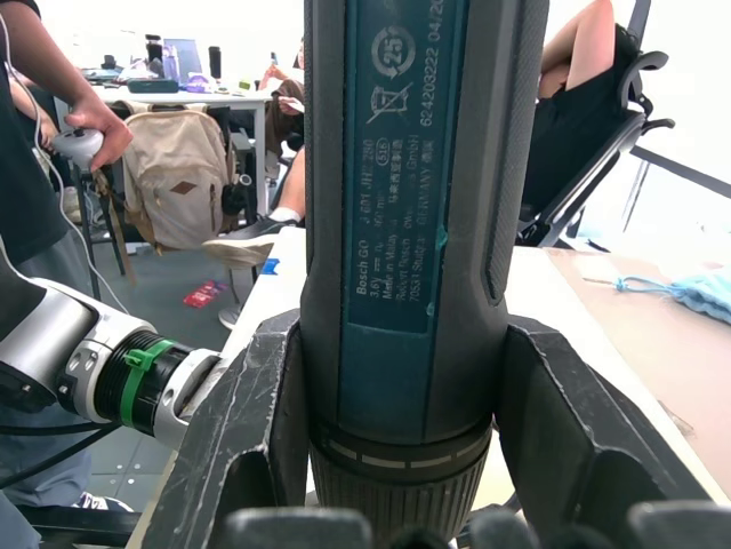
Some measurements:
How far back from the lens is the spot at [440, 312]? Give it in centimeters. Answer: Maybe 6.8 centimeters.
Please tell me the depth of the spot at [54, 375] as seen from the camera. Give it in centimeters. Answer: Roughly 25.7 centimeters.
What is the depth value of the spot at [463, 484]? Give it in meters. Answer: It's 0.084 meters away.
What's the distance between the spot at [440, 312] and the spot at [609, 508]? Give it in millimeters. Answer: About 34 millimeters apart.
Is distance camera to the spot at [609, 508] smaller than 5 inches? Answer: Yes.
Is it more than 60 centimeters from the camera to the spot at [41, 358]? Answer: No.
